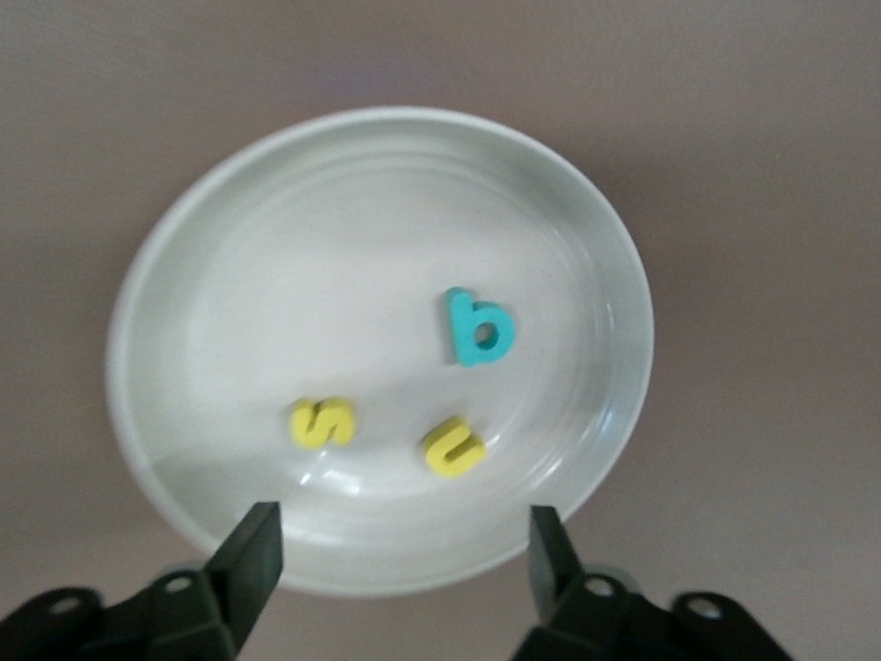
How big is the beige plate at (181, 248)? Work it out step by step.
Actual size ≈ 20.1 cm
Edges: (108, 351), (653, 351)
Size in the image = 653 − 108 = 545 px
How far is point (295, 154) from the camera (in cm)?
17.0
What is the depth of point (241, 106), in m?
0.176
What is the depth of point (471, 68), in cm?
18.5
